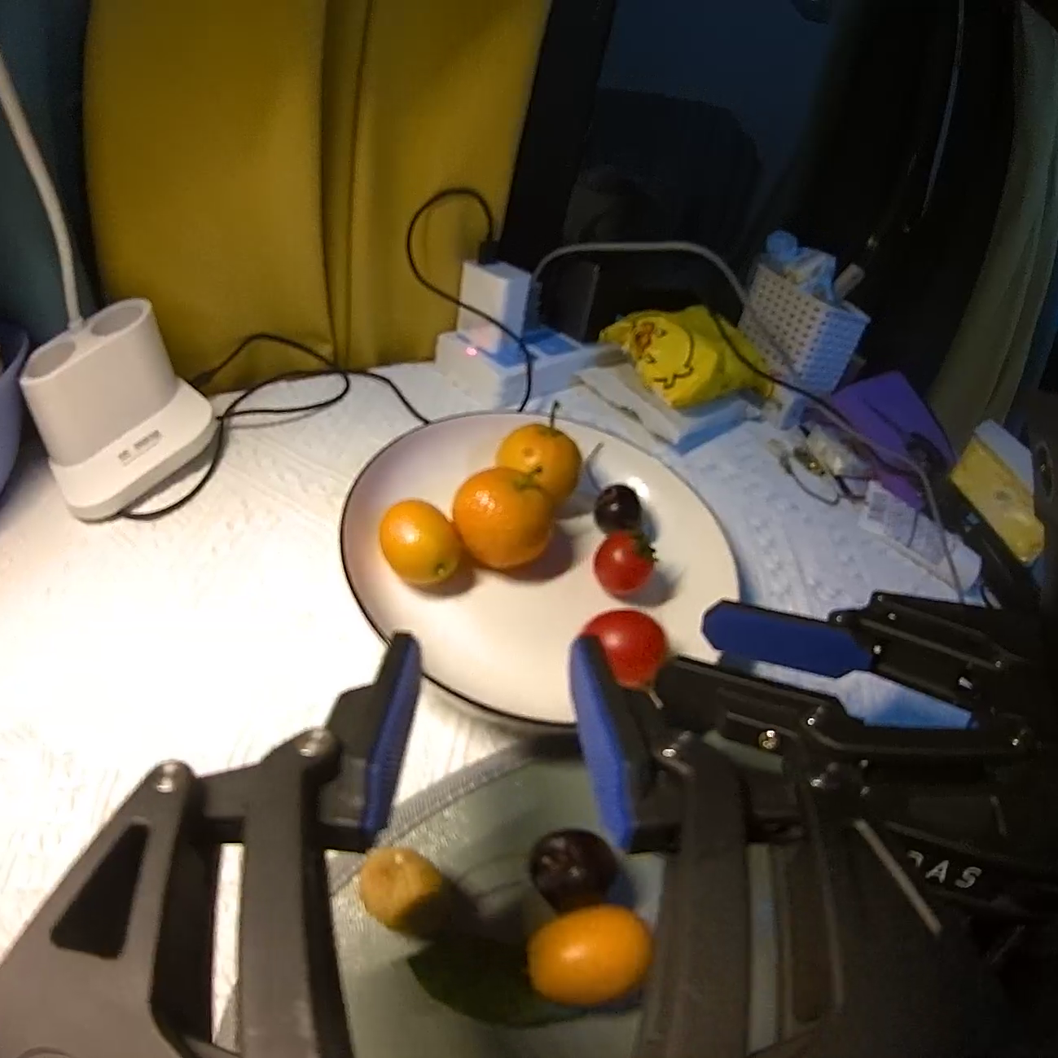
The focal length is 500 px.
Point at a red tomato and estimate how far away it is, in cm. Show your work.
Location: (624, 560)
Edges: (601, 584), (645, 540)
Size in pixels = √((645 − 601)² + (584 − 540)²) = 62 px
Actual size ≈ 2.7 cm
Distance = focal length × actual size ÷ size in pixels = 500 × 2.7 ÷ 62 = 21.8 cm
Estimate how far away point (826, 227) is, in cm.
63.1
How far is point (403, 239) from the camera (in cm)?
28.0
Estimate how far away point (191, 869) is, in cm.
5.2
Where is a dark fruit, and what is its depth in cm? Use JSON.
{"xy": [574, 866], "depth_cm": 11.8}
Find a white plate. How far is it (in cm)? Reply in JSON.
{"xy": [493, 634], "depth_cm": 19.9}
